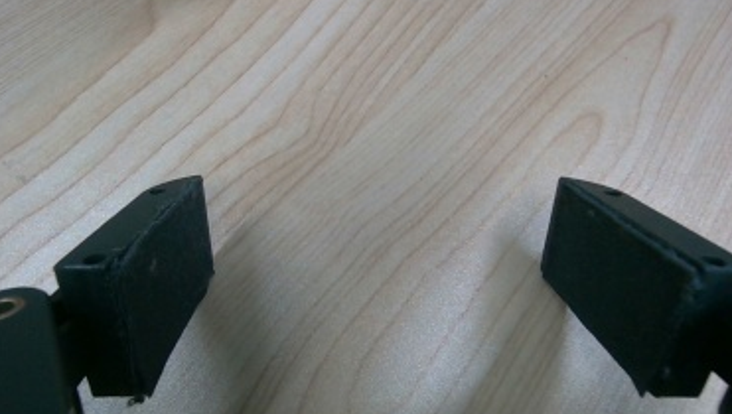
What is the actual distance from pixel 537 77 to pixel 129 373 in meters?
0.127

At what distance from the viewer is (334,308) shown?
0.323 ft

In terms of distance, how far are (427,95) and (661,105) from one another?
6.8cm

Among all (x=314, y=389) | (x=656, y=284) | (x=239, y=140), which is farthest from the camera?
(x=239, y=140)

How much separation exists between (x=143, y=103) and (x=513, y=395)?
12.2cm

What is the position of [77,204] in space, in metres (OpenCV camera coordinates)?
(-0.074, -0.001, 0.106)

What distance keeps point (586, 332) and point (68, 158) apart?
13.7 centimetres

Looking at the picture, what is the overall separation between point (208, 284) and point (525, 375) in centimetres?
7.5

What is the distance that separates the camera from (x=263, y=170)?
0.113 m

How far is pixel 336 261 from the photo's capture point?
103mm

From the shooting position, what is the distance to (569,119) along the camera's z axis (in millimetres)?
124

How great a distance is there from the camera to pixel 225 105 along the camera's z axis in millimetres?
121

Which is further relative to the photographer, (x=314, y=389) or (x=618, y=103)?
(x=618, y=103)

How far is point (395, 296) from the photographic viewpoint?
0.100 meters

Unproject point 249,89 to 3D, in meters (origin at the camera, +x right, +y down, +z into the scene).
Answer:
(-0.034, -0.034, 0.123)

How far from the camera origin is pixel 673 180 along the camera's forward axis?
11.7cm

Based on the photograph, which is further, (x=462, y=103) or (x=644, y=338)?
(x=462, y=103)

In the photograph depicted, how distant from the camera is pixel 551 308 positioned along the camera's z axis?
0.101m

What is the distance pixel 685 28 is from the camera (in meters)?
0.141

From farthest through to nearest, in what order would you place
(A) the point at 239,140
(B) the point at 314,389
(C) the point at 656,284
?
(A) the point at 239,140 → (B) the point at 314,389 → (C) the point at 656,284

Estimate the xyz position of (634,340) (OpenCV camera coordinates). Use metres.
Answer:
(0.041, 0.020, 0.067)

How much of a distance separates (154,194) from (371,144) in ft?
0.188

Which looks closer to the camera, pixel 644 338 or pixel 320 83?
pixel 644 338
